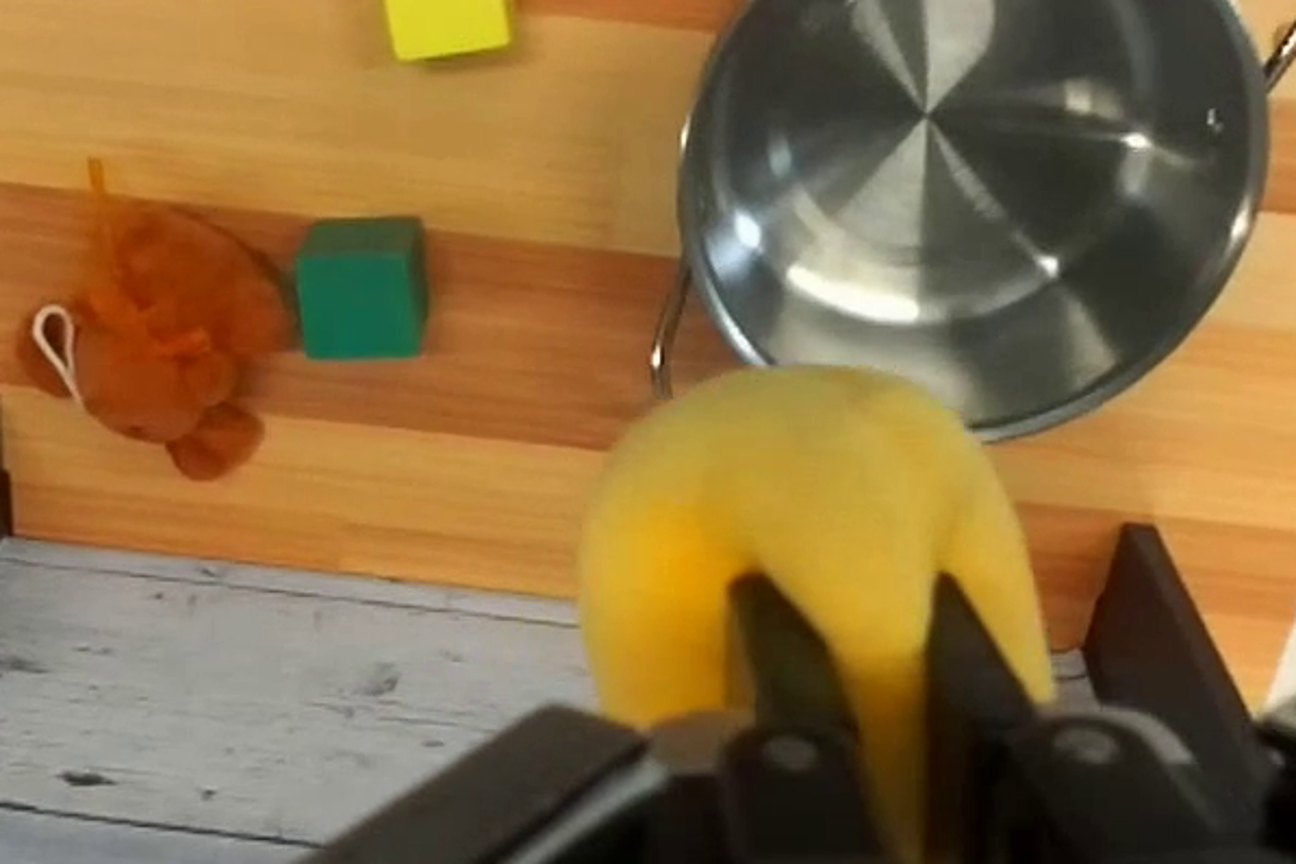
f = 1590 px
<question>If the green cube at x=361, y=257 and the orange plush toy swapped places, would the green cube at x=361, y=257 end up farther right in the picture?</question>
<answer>no</answer>
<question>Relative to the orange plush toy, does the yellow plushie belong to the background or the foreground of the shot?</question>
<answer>the foreground</answer>
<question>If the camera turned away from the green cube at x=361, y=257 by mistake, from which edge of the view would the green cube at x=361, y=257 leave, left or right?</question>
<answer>left</answer>
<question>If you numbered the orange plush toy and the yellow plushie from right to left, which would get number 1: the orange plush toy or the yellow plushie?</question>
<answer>the yellow plushie</answer>
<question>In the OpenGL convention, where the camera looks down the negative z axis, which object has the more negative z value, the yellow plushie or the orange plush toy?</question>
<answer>the orange plush toy</answer>
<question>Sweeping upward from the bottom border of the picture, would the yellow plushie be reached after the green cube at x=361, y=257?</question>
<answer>no</answer>
